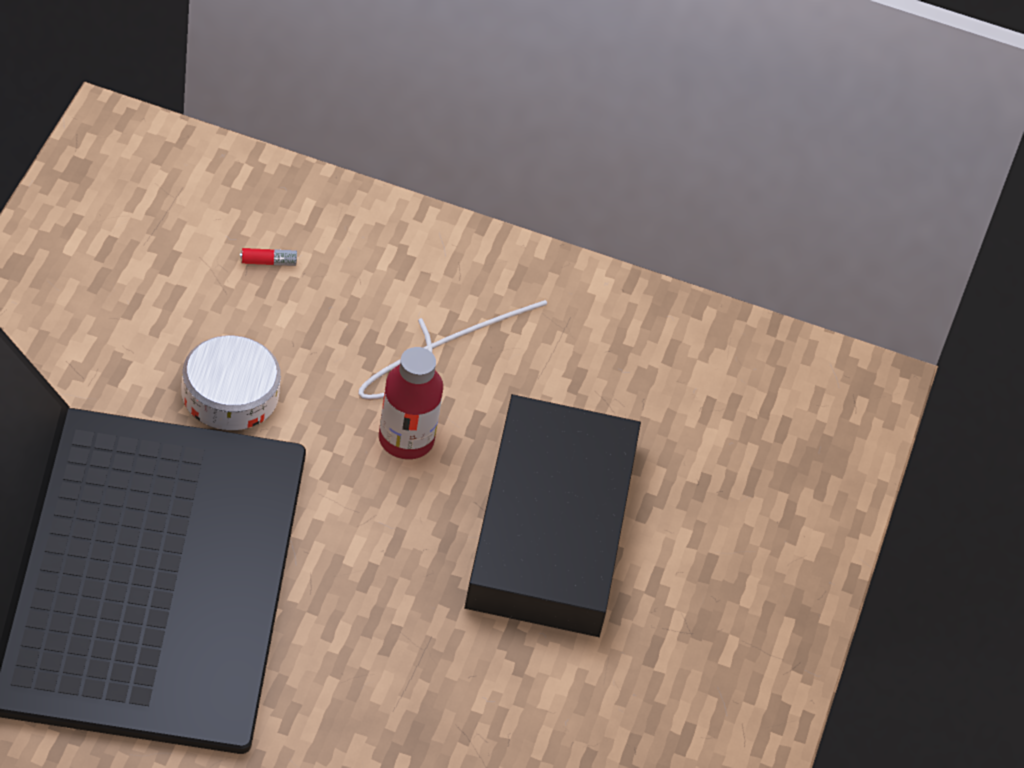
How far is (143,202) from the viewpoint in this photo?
8.677 feet

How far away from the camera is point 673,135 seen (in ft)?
9.704

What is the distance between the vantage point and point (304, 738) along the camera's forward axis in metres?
2.303

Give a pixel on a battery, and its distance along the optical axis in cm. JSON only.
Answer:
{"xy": [268, 257], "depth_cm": 260.5}

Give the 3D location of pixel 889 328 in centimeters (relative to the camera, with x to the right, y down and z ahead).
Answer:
(40.3, -5.9, 306.1)

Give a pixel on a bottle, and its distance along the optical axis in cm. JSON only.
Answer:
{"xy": [411, 405], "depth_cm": 243.7}

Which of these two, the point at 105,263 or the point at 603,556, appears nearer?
the point at 603,556

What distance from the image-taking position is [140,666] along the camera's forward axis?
91.04 inches

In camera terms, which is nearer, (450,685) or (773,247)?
(450,685)

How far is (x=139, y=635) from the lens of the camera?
2330 millimetres

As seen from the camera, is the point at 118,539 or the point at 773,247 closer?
the point at 118,539

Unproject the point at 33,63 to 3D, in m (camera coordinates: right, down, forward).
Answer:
(-0.666, -0.446, 3.992)

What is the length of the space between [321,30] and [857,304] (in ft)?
2.089

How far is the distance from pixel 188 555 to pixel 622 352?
46.0 cm

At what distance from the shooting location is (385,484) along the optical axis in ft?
8.117

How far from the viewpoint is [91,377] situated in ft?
8.229

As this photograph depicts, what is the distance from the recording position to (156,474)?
2.436 metres

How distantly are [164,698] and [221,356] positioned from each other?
0.341m

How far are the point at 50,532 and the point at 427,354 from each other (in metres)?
0.349
